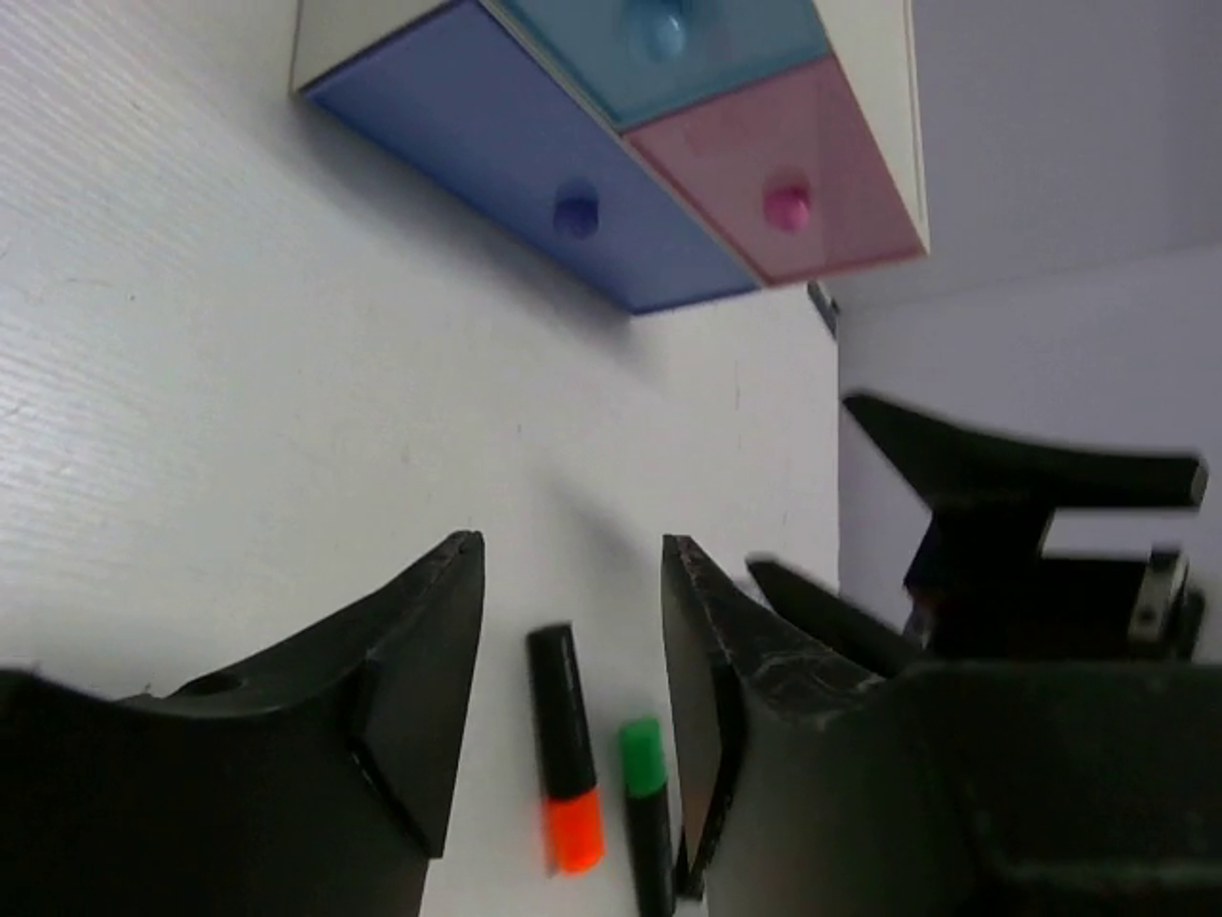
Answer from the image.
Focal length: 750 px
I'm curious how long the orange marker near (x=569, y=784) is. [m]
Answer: 0.107
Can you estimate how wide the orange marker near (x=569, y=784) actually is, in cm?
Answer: 2.2
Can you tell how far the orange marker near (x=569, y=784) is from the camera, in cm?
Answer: 32.1
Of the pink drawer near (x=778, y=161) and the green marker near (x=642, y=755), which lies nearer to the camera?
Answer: pink drawer
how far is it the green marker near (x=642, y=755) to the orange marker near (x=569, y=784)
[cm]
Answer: 6.4
